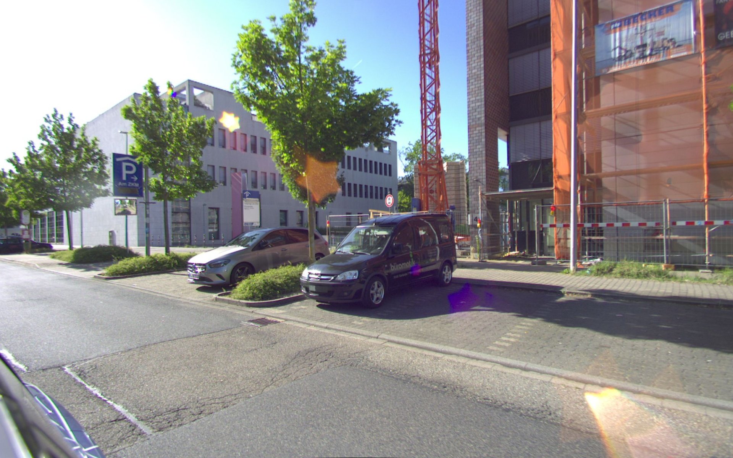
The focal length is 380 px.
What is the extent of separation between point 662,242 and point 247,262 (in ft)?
41.9

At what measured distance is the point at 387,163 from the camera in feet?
241

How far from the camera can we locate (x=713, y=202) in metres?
11.3

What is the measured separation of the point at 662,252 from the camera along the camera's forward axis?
1199 cm

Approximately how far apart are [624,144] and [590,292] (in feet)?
25.2

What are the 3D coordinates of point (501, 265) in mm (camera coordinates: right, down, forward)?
(4776, 1256, 12955)

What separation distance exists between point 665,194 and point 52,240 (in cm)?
7664

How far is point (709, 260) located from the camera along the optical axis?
11.3 m

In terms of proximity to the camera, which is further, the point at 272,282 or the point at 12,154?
the point at 12,154

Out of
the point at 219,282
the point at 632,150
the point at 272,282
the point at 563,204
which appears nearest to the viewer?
the point at 272,282

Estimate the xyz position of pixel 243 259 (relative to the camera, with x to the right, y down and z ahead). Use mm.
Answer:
(-3101, 810, 10071)

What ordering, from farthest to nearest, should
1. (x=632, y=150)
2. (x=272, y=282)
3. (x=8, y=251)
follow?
(x=8, y=251) > (x=632, y=150) > (x=272, y=282)

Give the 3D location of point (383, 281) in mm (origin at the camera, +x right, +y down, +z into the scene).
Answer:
(438, 994, 7267)

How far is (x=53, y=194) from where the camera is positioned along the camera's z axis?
23.3 m

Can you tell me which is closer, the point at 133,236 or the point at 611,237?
the point at 611,237

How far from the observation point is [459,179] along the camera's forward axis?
2236 cm

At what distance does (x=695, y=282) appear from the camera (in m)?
8.32

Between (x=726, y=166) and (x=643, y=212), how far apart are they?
2.33 m

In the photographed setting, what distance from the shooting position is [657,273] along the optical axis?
356 inches

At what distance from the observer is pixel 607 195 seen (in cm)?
1572

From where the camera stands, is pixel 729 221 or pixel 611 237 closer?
pixel 729 221

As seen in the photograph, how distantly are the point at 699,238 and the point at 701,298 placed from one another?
6.18m

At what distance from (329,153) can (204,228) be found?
1523 inches
